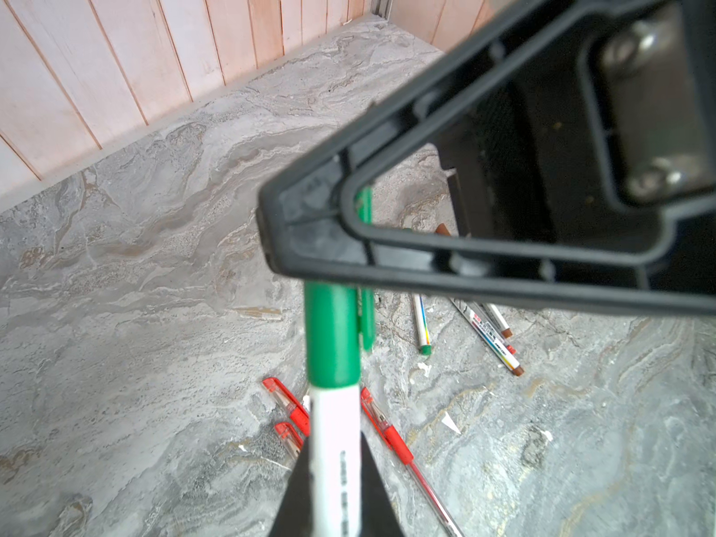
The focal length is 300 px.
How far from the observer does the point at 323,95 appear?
470 mm

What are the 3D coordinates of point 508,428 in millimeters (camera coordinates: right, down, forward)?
(136, 138, 286)

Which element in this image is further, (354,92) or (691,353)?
(354,92)

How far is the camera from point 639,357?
35.0 cm

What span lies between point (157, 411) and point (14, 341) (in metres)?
0.144

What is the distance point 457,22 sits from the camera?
2.022ft

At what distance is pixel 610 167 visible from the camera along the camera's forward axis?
0.199ft

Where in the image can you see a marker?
[335, 433]

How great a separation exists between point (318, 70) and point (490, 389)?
1.644 ft

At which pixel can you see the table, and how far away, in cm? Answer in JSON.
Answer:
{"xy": [98, 288], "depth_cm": 27.3}

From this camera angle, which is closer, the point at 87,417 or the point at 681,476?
the point at 87,417

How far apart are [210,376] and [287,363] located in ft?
0.223

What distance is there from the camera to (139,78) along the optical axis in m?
0.368

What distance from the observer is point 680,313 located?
56 mm

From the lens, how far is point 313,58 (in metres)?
0.512

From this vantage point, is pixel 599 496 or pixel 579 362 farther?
pixel 579 362

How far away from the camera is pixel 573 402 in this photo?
0.311m

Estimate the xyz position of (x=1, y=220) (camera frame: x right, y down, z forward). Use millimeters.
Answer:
(-374, -48, 285)

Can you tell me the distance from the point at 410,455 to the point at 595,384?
0.213 metres
